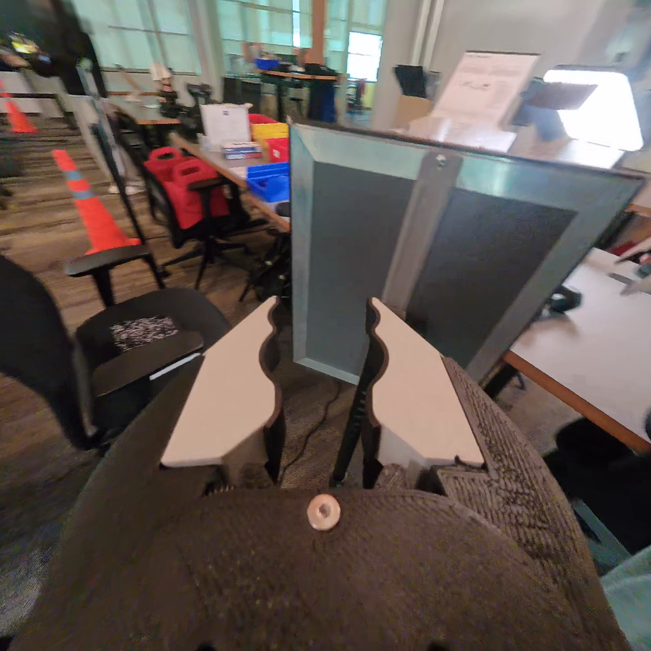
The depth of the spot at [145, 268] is 2077 mm.
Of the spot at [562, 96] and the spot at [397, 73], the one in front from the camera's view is the spot at [562, 96].
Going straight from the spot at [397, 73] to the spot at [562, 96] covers 2216 mm.
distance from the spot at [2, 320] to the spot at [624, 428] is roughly 1228 mm
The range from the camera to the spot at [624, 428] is 468 mm.
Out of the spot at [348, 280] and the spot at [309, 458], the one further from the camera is the spot at [309, 458].
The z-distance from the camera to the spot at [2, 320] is 588 mm.
